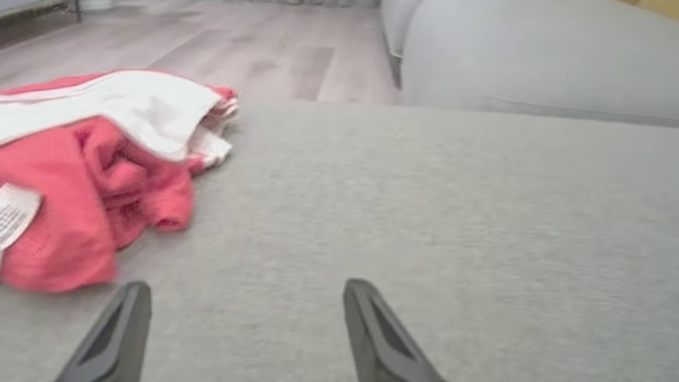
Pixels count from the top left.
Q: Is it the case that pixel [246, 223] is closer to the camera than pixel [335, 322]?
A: no
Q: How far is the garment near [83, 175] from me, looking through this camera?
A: 0.21 m
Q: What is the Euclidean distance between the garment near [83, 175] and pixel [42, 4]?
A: 2.68 m
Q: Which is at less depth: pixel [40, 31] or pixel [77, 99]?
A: pixel [77, 99]
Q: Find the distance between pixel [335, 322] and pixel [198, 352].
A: 0.06 m
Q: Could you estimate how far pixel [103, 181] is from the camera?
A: 0.22 m
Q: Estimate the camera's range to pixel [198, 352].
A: 0.18 m
